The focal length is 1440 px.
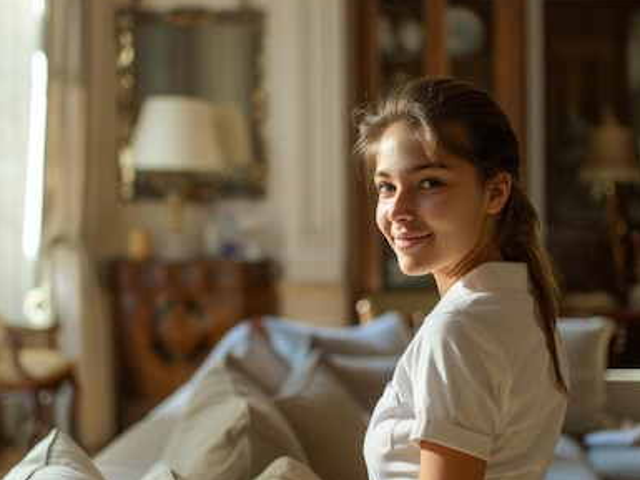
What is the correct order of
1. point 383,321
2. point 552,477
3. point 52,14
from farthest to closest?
point 52,14, point 383,321, point 552,477

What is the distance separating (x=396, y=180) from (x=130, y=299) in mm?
6151

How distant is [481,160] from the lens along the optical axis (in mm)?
1608

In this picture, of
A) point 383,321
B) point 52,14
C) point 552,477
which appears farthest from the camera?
point 52,14

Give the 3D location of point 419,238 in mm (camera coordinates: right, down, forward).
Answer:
(110, -2, 1585)

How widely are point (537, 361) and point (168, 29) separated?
22.0 feet

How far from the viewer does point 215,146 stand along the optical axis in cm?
742

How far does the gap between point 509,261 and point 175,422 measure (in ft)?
8.52

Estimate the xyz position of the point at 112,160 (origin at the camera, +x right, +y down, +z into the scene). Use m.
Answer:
(-1.17, -0.45, 8.06)

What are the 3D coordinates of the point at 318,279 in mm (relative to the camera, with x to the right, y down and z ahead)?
(-9, 219, 7889)

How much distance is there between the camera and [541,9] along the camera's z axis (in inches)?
332

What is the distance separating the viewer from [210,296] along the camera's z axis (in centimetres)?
761

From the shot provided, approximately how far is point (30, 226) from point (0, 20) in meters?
1.05

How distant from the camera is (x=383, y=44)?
751 cm

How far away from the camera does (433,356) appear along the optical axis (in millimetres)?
1480

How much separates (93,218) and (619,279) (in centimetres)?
306

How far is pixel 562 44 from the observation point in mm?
8601

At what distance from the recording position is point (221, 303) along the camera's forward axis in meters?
7.62

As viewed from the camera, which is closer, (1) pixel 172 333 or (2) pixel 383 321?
(2) pixel 383 321

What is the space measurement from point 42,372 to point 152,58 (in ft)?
7.84

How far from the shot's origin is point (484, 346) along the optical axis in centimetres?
149

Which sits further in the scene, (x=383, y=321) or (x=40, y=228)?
(x=40, y=228)

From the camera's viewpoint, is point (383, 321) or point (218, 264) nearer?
point (383, 321)
